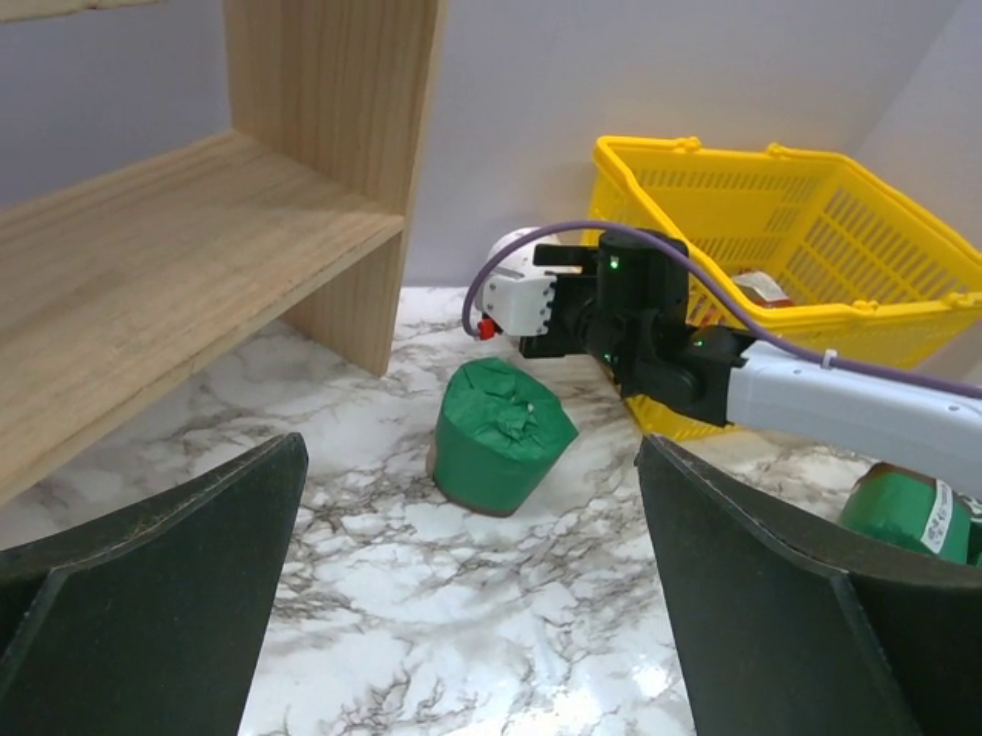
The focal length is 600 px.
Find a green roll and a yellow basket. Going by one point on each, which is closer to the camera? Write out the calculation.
Green roll: at (507, 430), depth ≈ 51.4 cm
Yellow basket: at (881, 279), depth ≈ 82.5 cm
Compare the depths: 51.4 < 82.5
Answer: green roll
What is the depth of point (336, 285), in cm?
62.7
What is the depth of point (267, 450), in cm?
13.2
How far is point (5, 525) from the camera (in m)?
0.481
